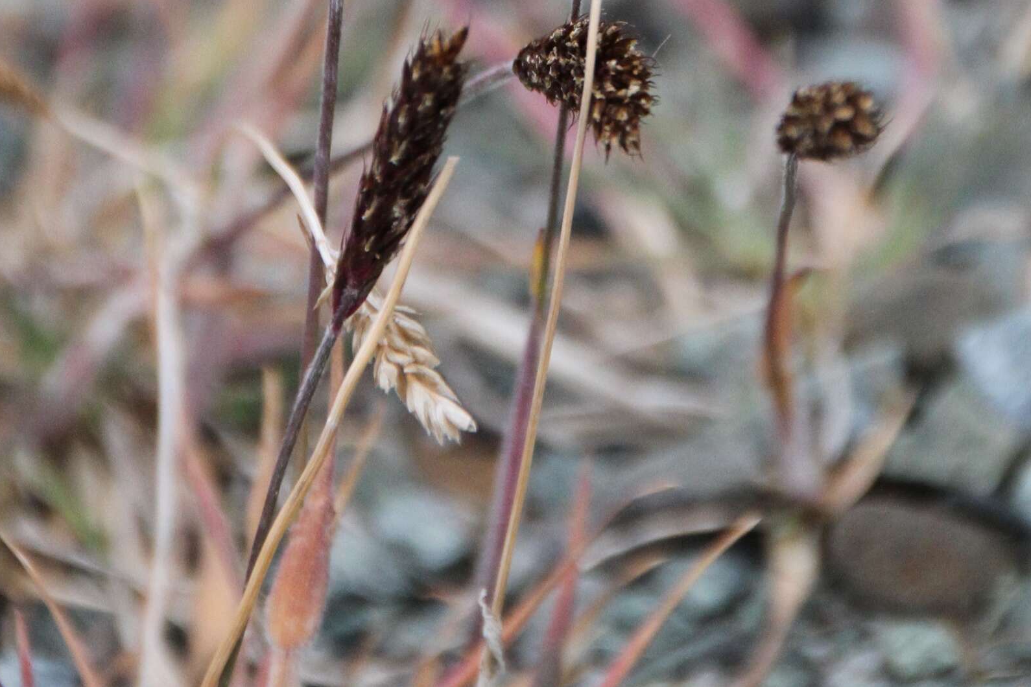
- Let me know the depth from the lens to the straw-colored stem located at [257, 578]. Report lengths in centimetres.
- 14 cm
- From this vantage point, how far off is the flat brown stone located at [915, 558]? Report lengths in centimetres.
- 19 cm
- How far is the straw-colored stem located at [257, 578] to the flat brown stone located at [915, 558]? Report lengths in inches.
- 3 in
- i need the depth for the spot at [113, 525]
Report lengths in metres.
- 0.21 m
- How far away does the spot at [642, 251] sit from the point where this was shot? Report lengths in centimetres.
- 24 cm
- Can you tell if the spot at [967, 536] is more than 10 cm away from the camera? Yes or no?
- yes
